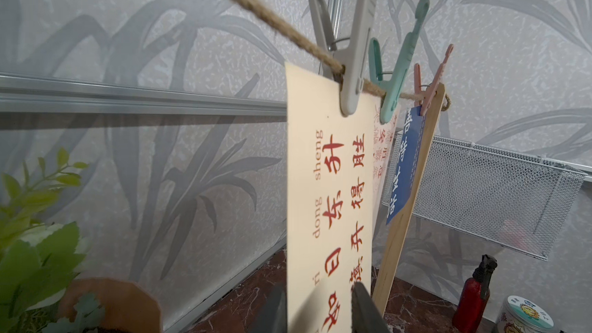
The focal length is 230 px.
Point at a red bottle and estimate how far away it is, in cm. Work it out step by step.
Pixel: (474, 298)
Edges: (462, 332), (489, 255)
Size in pixels = sqrt((489 - 462)**2 + (332 - 255)**2) = 82 px
True size ~ 18.2 cm
Distance = focal length * true size / size in pixels = 230 * 18.2 / 82 = 51.0 cm
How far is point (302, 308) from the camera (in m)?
0.09
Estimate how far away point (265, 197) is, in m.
0.64
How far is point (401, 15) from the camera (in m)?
0.63
